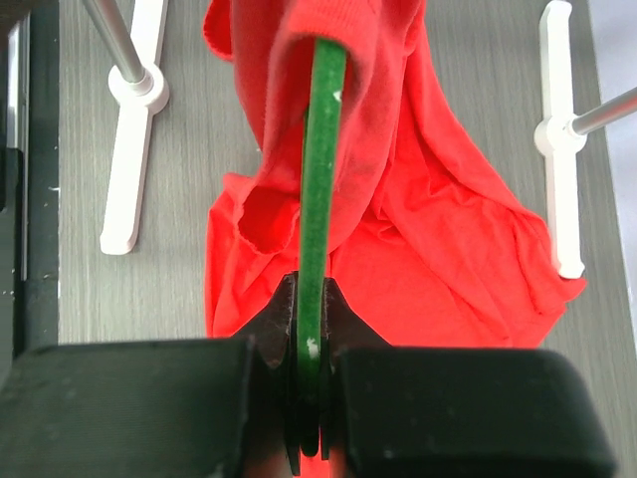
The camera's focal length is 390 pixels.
[request] the depth at the spot at (477, 135)?
Options: 508 mm | 339 mm | 761 mm
[reply] 508 mm
[request] the depth at the spot at (34, 137)?
Options: 2148 mm | 424 mm | 1251 mm | 729 mm
[reply] 424 mm
[request] the depth at the spot at (233, 119)?
Options: 458 mm | 195 mm | 299 mm
[reply] 458 mm
[request] the depth at the spot at (621, 190)?
Options: 525 mm | 312 mm
[reply] 525 mm
[request] the depth at the spot at (87, 247)?
Options: 284 mm | 418 mm
[reply] 418 mm
[request] the depth at the spot at (566, 283)?
Options: 483 mm | 133 mm | 253 mm
[reply] 483 mm
[request] Calculate the distance from the spot at (566, 283) to the spot at (65, 90).
Options: 1086 mm | 218 mm | 636 mm | 372 mm
[reply] 636 mm
